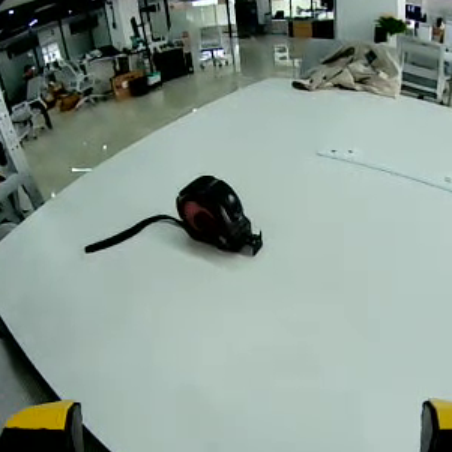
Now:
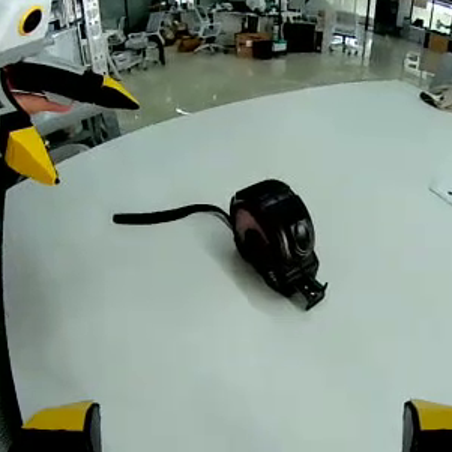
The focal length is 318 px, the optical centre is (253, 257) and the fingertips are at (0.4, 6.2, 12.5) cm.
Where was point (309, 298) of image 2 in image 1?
[253, 246]
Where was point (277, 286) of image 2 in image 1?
[227, 246]
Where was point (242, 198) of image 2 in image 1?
[185, 194]
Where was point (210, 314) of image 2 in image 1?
[183, 287]
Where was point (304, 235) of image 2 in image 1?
[234, 203]
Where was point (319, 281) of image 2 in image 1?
[254, 233]
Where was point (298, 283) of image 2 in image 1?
[241, 238]
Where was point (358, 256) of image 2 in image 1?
[277, 213]
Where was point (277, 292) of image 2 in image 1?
[228, 251]
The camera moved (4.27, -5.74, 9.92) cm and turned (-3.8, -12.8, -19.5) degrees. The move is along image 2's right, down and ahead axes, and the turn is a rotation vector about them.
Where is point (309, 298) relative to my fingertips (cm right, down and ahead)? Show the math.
Same point in image 1: (253, 246)
Lens distortion: small
With the camera's turn undone = (253, 246) rotated by (3.8, 12.8, 19.5) degrees = (332, 237)
Disparity in y = 237 − 298 = -61 px
Pixels from centre = 237 − 257 = -20 px
Depth = (focal length × move down − pixels from centre × move ahead) / disparity = (318 × (-5.74) − (-20) × 9.92) / (-61) = (-1825.32 − (-198.4)) / (-61) = -1626.92 / (-61) = 26.7 cm
Right of the camera = (x − centre x) × depth / focal length = (309 − 253) × 26.7 / 318 = 4.7 cm
Down from the camera = (y − centre y) × depth / focal length = (298 − 257) × 26.7 / 318 = 3.4 cm
From the fingertips = (right, down, depth) − fingertips = (4.7, 3.4, 26.7) − (0.4, 6.2, 12.5) = (4.3, -2.8, 14.2) cm
Would closing now pinch that exact spot? no
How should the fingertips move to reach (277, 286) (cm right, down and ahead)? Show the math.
Same point in image 1: (227, 246)
Lens distortion: small
With the camera's turn undone = (227, 246) rotated by (3.8, 12.8, 19.5) degrees = (306, 229)
Disparity in y = 229 − 286 = -57 px
Pixels from centre = 229 − 257 = -28 px
Depth = (focal length × move down − pixels from centre × move ahead) / disparity = (318 × (-5.74) − (-28) × 9.92) / (-57) = (-1825.32 − (-277.76)) / (-57) = -1547.56 / (-57) = 27.2 cm
Right of the camera = (x − centre x) × depth / focal length = (277 − 253) × 27.2 / 318 = 2.1 cm
Down from the camera = (y − centre y) × depth / focal length = (286 − 257) × 27.2 / 318 = 2.5 cm
From the fingertips = (right, down, depth) − fingertips = (2.1, 2.5, 27.2) − (0.4, 6.2, 12.5) = (1.7, -3.7, 14.7) cm
Would closing now pinch that exact spot? no
